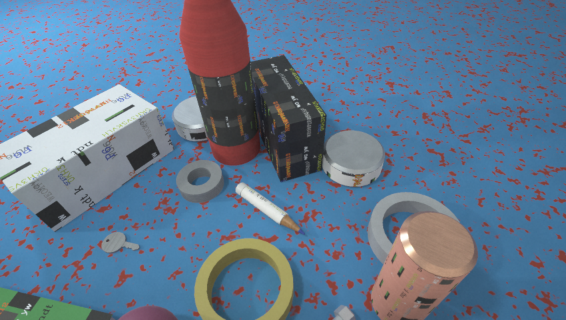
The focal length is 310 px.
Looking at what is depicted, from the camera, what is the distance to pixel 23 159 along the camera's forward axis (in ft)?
1.205

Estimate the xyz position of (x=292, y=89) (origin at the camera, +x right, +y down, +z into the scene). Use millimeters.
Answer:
(13, -93, 411)

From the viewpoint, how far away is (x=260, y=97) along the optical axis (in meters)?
0.412

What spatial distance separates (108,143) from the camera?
0.395 meters

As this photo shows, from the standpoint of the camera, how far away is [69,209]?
15.50 inches

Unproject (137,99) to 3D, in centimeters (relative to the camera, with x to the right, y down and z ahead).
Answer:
(-20.8, -8.6, 44.3)

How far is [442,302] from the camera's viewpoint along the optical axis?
32.1 centimetres

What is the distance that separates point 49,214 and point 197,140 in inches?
8.33

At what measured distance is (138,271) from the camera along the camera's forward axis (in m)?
0.355

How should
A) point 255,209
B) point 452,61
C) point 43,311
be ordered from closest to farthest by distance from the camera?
point 43,311
point 255,209
point 452,61

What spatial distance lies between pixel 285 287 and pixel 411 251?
143 millimetres

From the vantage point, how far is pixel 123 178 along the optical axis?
0.438m

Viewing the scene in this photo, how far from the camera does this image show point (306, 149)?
15.96 inches

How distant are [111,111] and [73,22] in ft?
2.022

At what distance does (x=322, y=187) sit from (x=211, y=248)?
16.5 centimetres

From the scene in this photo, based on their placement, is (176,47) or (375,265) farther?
(176,47)

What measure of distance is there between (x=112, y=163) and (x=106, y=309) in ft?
0.592

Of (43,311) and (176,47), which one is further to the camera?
(176,47)

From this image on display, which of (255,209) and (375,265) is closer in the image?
(375,265)

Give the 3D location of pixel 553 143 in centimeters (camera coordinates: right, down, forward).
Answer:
(41.2, -2.6, 47.2)

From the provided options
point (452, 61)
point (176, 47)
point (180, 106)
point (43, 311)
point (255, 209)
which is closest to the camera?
point (43, 311)

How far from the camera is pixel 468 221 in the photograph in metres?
0.384

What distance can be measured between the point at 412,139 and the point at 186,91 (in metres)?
0.418
